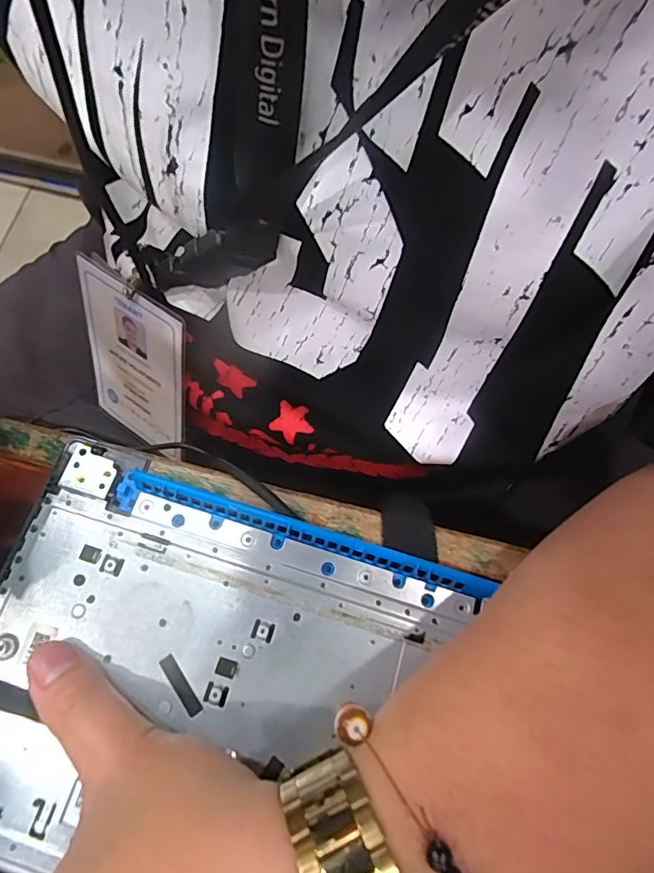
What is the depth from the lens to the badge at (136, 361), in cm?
36.3
